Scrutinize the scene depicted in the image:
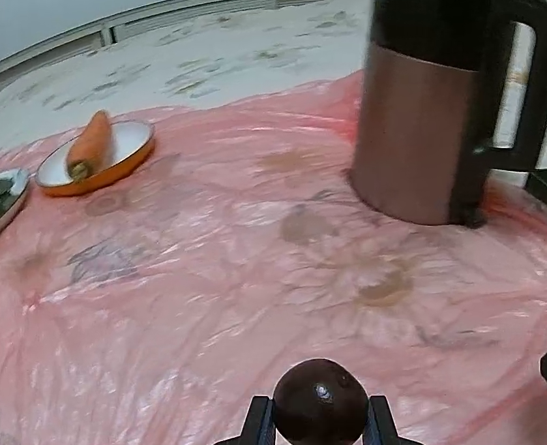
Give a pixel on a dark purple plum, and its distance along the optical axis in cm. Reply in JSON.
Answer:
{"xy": [321, 417], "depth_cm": 9.6}

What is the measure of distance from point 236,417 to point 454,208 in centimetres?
27.0

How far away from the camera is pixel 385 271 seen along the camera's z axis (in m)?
0.29

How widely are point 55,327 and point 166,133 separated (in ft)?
1.08

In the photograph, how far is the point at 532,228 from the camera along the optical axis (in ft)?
1.07

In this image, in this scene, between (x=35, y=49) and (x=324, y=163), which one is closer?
(x=324, y=163)

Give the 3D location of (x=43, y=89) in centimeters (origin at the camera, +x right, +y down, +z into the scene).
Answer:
(-63.1, -39.7, 93.5)

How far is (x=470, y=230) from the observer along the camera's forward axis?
0.34 m

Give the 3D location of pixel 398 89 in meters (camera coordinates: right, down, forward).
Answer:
(0.100, -0.115, 0.313)

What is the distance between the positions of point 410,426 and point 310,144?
350mm

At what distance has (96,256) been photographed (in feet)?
1.14

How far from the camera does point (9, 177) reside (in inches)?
19.12

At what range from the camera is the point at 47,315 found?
0.29m

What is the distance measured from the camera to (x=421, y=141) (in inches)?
12.82

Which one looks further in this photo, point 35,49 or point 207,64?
point 35,49

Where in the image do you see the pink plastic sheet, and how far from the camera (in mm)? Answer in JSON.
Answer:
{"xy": [183, 270], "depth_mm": 315}

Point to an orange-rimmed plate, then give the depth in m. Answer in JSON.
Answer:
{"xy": [131, 153], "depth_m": 0.496}

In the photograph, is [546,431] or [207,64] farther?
[207,64]

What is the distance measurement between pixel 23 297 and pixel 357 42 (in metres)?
0.88

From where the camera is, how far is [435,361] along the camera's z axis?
0.22 metres
